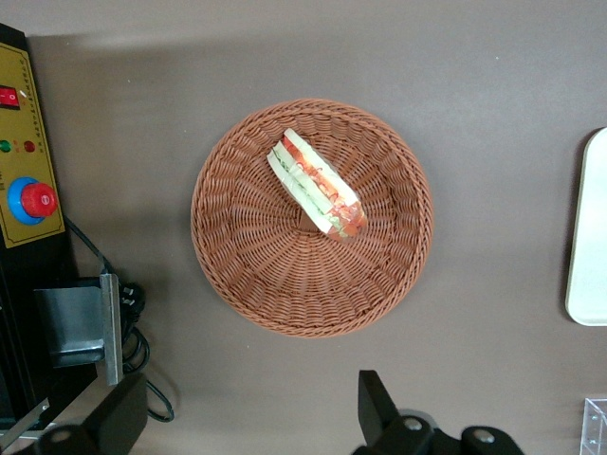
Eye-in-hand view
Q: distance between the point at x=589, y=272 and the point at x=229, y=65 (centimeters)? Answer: It's about 54.6 centimeters.
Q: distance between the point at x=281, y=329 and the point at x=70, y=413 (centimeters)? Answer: It's about 40.4 centimeters.
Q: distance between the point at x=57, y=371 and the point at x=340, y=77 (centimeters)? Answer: It's about 53.0 centimeters.
